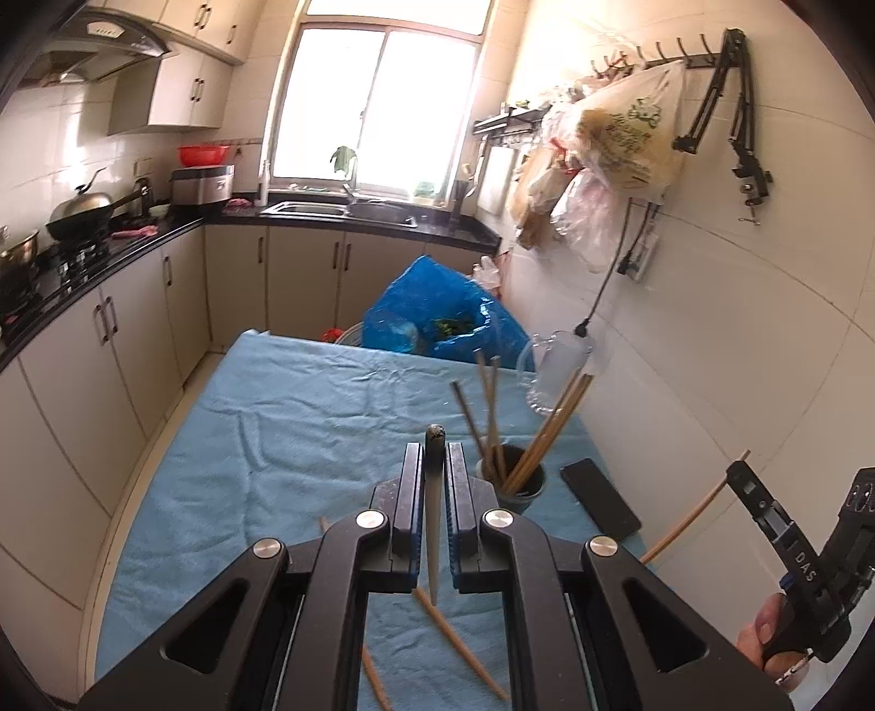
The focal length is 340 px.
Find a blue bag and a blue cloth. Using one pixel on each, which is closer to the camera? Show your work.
Blue bag: at (430, 292), depth ~ 90.1 cm
Blue cloth: at (290, 438), depth ~ 44.2 cm
Depths: 44.2 < 90.1
Closer: blue cloth
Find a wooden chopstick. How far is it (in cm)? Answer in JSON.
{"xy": [420, 596], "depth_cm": 29.7}
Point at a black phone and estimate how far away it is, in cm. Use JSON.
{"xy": [602, 502], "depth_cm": 45.2}
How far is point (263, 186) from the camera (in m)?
1.441
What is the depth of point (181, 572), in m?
0.229
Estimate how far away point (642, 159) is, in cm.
45.6
